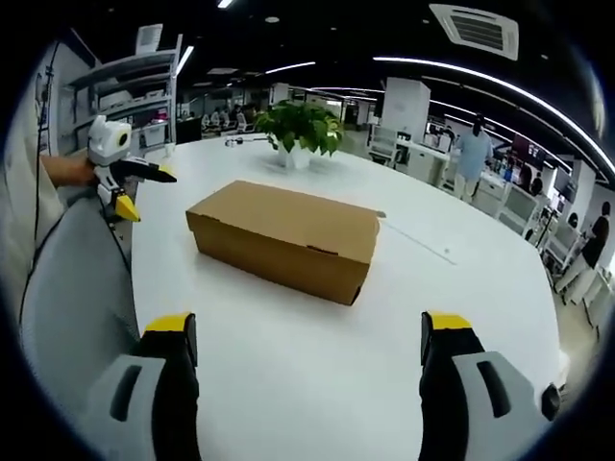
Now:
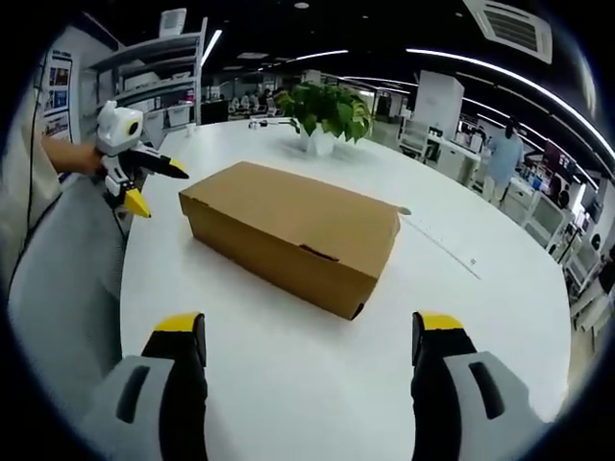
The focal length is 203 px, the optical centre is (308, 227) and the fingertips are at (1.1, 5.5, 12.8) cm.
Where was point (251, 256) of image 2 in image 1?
[259, 262]
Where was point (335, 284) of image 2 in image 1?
[336, 275]
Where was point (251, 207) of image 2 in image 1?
[257, 220]
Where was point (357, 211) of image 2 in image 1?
[345, 217]
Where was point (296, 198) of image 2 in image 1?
[293, 210]
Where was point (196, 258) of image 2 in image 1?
[205, 271]
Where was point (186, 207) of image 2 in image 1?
[193, 224]
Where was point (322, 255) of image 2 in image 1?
[325, 251]
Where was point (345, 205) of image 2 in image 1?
[334, 213]
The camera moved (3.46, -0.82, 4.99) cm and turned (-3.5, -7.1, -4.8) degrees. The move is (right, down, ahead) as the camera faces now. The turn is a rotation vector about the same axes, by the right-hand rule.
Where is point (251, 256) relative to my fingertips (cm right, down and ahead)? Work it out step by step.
In image 1: (259, 262)
Lens distortion: small
Corrected for the turn = (259, 262) rotated by (3.5, 7.1, 4.8) degrees = (283, 246)
Disparity in x = 283 − 251 = 32 px
Pixels from centre = 283 − 308 = -25 px
Depth = (focal length × move right − pixels from centre × move ahead) / disparity = (203 × 3.46 − (-25) × 4.99) / 32 = (702.38 − (-124.75)) / 32 = 827.13 / 32 = 25.8 cm
Right of the camera ≈ -7.6 cm
Down from the camera ≈ 3.9 cm
From the fingertips = (right, down, depth) − fingertips = (-7.6, 3.9, 25.8) − (1.1, 5.5, 12.8) = (-8.7, -1.6, 13.0) cm
If I closed now, would that point be between the fingertips? no
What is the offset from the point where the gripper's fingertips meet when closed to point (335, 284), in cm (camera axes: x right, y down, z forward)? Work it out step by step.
In image 1: (336, 275)
Lens distortion: small
Corrected for the turn = (336, 275) rotated by (3.5, 7.1, 4.8) degrees = (358, 266)
Disparity in x = 358 − 335 = 23 px
Pixels from centre = 358 − 308 = 50 px
Depth = (focal length × move right − pixels from centre × move ahead) / disparity = (203 × 3.46 − 50 × 4.99) / 23 = (702.38 − 249.5) / 23 = 452.88 / 23 = 19.7 cm
Right of the camera ≈ 2.7 cm
Down from the camera ≈ 5.8 cm
From the fingertips = (right, down, depth) − fingertips = (2.7, 5.8, 19.7) − (1.1, 5.5, 12.8) = (1.6, 0.3, 6.9) cm
If I closed now, would that point be between the fingertips? no
